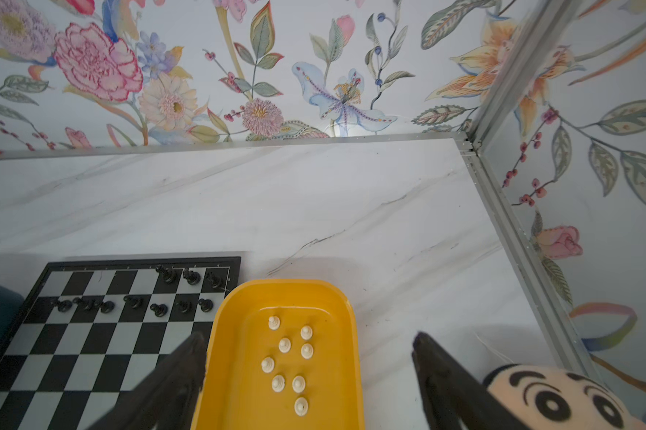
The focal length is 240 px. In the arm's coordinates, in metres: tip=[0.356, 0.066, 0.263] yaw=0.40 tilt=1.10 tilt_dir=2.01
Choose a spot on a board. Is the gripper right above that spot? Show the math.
Board: pixel (76, 357)
Where the gripper would land: (319, 379)
Offset right in the image ~ -0.309 m
Offset up in the image ~ 0.024 m
Image right, in the arm's axes = (cos(yaw), sin(yaw)) = (cos(0.40), sin(0.40)) = (0.921, 0.389)
Image up, in the arm's axes = (-sin(yaw), cos(yaw)) = (-0.389, 0.921)
Move = offset right * image right + offset up * image up = -0.309 * (0.921, 0.389) + 0.024 * (-0.389, 0.921) = (-0.294, -0.098) m
Goal = tip + move = (0.356, 0.066) + (-0.294, -0.098) = (0.062, -0.032) m
Distance to move = sqrt((-0.294)**2 + (-0.098)**2) = 0.310 m
Lined up (within 0.02 m)? 0.310 >= 0.02, so no
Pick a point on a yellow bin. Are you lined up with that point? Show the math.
Yellow bin: pixel (241, 408)
Where the gripper would land: (319, 379)
Offset right in the image ~ -0.091 m
Offset up in the image ~ -0.026 m
Image right, in the arm's axes = (cos(yaw), sin(yaw)) = (cos(0.40), sin(0.40)) = (0.921, 0.389)
Image up, in the arm's axes = (-sin(yaw), cos(yaw)) = (-0.389, 0.921)
Move = offset right * image right + offset up * image up = -0.091 * (0.921, 0.389) + (-0.026) * (-0.389, 0.921) = (-0.074, -0.059) m
Goal = tip + move = (0.356, 0.066) + (-0.074, -0.059) = (0.282, 0.007) m
Distance to move = sqrt((-0.074)**2 + (-0.059)**2) = 0.095 m
Lined up (within 0.02 m)? 0.095 >= 0.02, so no
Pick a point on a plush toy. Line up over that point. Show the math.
Plush toy: pixel (562, 404)
Where the gripper would land: (319, 379)
Offset right in the image ~ 0.201 m
Offset up in the image ~ -0.022 m
Image right, in the arm's axes = (cos(yaw), sin(yaw)) = (cos(0.40), sin(0.40)) = (0.921, 0.389)
Image up, in the arm's axes = (-sin(yaw), cos(yaw)) = (-0.389, 0.921)
Move = offset right * image right + offset up * image up = 0.201 * (0.921, 0.389) + (-0.022) * (-0.389, 0.921) = (0.194, 0.058) m
Goal = tip + move = (0.356, 0.066) + (0.194, 0.058) = (0.550, 0.124) m
Distance to move = sqrt(0.194**2 + 0.058**2) = 0.202 m
Lined up to begin with (within 0.02 m)? 0.202 >= 0.02, so no
